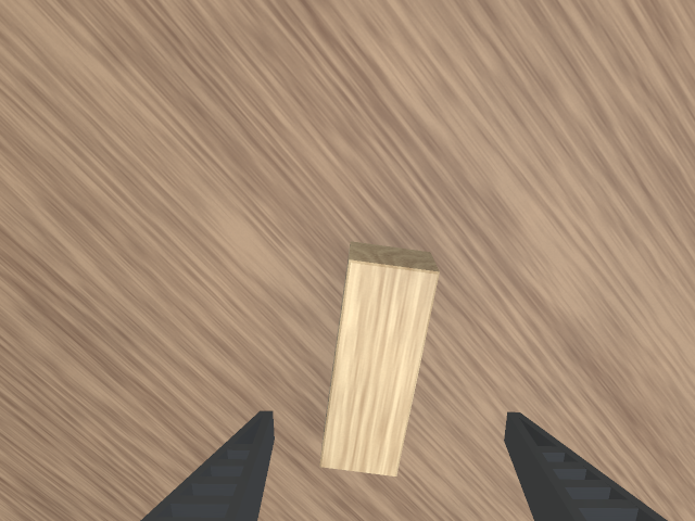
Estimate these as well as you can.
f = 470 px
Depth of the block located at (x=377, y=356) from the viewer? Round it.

About 18 centimetres from the camera.

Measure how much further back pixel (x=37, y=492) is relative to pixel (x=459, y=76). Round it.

Around 7 centimetres deeper.

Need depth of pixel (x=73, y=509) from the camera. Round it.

About 24 centimetres.

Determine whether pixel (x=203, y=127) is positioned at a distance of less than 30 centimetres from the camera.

Yes.

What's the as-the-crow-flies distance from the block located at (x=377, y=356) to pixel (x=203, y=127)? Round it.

Approximately 11 centimetres.

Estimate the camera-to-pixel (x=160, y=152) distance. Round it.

Roughly 18 centimetres.

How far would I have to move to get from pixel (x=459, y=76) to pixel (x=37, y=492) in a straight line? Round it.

28 centimetres

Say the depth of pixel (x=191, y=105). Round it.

Approximately 17 centimetres.

